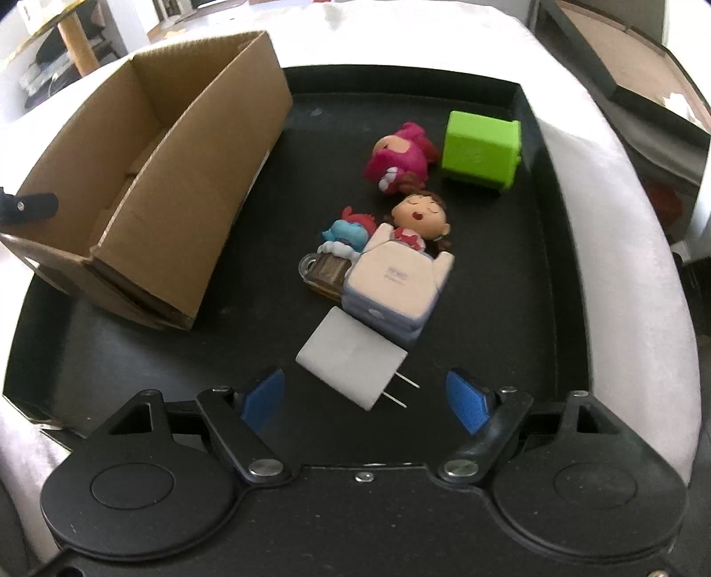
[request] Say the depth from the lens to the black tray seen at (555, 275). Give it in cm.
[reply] 18.9 centimetres
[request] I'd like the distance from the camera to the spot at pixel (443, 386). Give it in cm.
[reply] 17.0 centimetres
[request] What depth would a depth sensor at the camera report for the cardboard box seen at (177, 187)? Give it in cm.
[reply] 13.7 centimetres
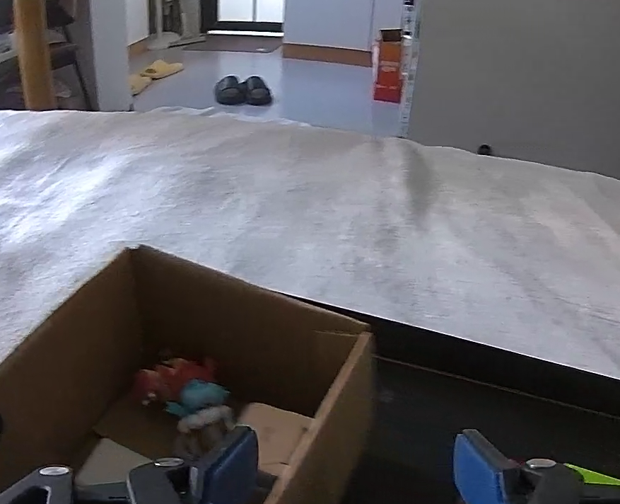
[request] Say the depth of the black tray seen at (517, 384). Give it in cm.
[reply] 33.2 centimetres
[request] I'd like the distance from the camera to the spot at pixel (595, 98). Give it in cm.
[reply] 139.2 centimetres
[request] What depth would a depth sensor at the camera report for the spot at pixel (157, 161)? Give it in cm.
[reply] 64.9 centimetres
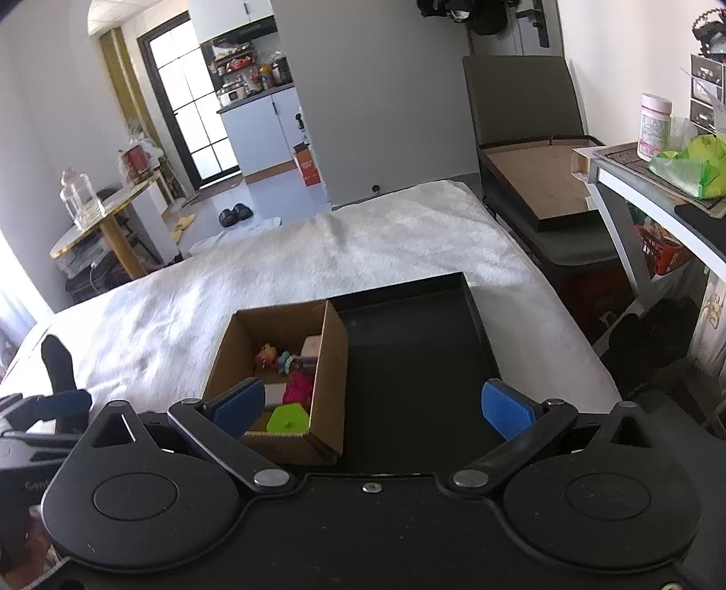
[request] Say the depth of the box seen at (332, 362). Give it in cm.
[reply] 41.0 centimetres
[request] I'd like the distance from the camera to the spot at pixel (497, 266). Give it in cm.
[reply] 56.4 centimetres
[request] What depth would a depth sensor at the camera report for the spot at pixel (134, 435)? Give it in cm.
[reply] 6.0 centimetres
